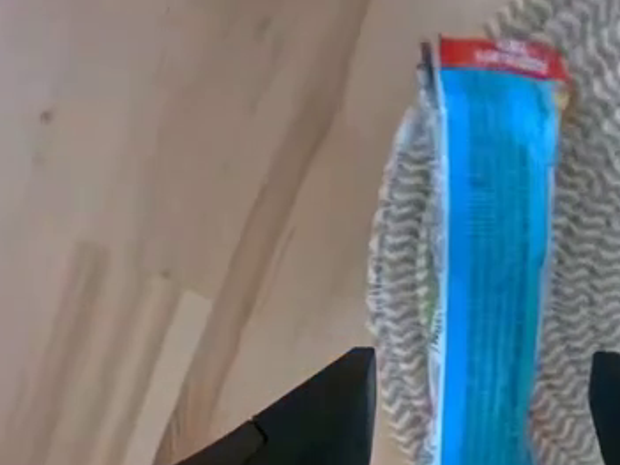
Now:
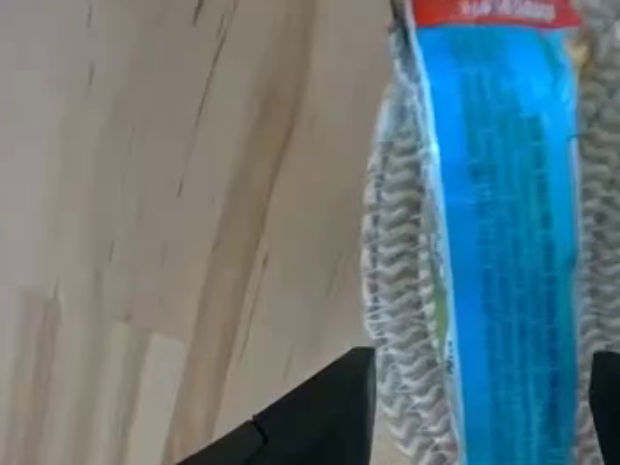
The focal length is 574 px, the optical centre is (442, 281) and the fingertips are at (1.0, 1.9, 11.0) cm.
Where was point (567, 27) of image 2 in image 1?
[556, 79]
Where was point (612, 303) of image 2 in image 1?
[570, 302]
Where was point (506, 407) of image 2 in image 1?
[479, 371]
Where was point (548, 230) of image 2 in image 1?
[525, 235]
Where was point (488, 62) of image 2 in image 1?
[492, 100]
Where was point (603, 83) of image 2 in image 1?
[579, 126]
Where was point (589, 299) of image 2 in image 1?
[552, 297]
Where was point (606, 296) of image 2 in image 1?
[566, 296]
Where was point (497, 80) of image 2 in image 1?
[498, 114]
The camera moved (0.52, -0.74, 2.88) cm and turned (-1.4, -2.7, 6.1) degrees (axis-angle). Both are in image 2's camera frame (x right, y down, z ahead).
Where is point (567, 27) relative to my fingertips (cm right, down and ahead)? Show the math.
Same point in image 1: (556, 79)
Lens distortion: small
Corrected for the turn = (556, 79) rotated by (1.4, 2.7, -6.1) degrees = (562, 48)
Parallax in y = 48 - 27 = 21 px
Pixels from centre = 48 - 281 = -233 px
Depth = (focal length · move down - pixels from centre · move ahead) / parallax = (574 · (-0.74) - (-233) · 2.88) / 21 = (-424.76 - (-671.04)) / 21 = 246.28 / 21 = 11.7 cm
Right of the camera = (x - centre x) · depth / focal length = (567 - 442) · 11.7 / 574 = 2.5 cm
Down from the camera = (y - centre y) · depth / focal length = (27 - 281) · 11.7 / 574 = -5.2 cm
Offset = (right, down, depth) - fingertips = (2.5, -5.2, 11.7) - (1.0, 1.9, 11.0) = (1.5, -7.1, 0.7) cm
Between the fingers? no
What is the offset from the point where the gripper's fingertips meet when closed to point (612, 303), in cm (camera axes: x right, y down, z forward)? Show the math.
Same point in image 1: (570, 302)
Lens distortion: small
Corrected for the turn = (570, 302) rotated by (1.4, 2.7, -6.1) degrees = (599, 273)
Parallax in y = 273 - 303 = -30 px
Pixels from centre = 273 - 281 = -8 px
Depth = (focal length · move down - pixels from centre · move ahead) / parallax = (574 · (-0.74) - (-8) · 2.88) / (-30) = (-424.76 - (-23.04)) / (-30) = -401.72 / (-30) = 13.4 cm
Right of the camera = (x - centre x) · depth / focal length = (612 - 442) · 13.4 / 574 = 4.0 cm
Down from the camera = (y - centre y) · depth / focal length = (303 - 281) · 13.4 / 574 = 0.5 cm
Offset = (right, down, depth) - fingertips = (4.0, 0.5, 13.4) - (1.0, 1.9, 11.0) = (3.0, -1.4, 2.4) cm
Between the fingers? no
